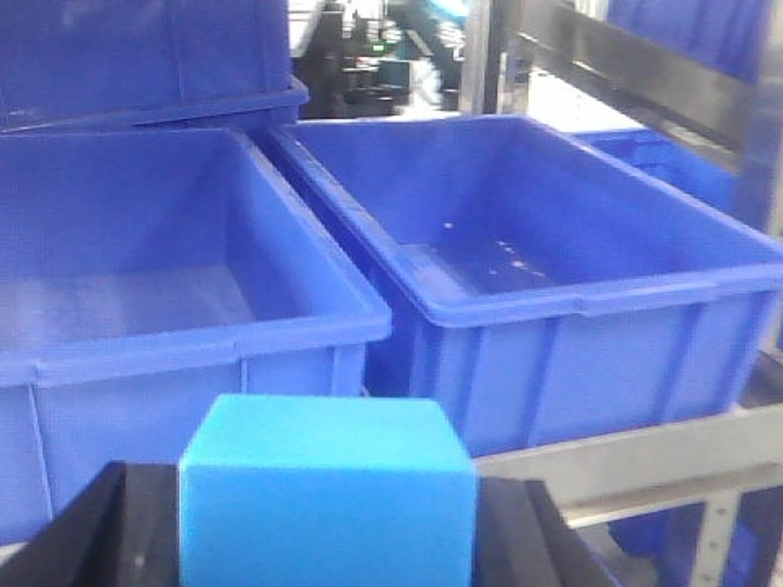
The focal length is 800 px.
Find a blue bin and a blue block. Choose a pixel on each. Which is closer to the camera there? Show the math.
Blue bin: at (561, 317), depth ≈ 60.4 cm
Blue block: at (327, 509), depth ≈ 9.3 cm
Compare the depths: 9.3 < 60.4
Closer to the camera: blue block
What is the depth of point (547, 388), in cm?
63.5
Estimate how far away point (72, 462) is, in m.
0.53
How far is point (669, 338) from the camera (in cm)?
64.2
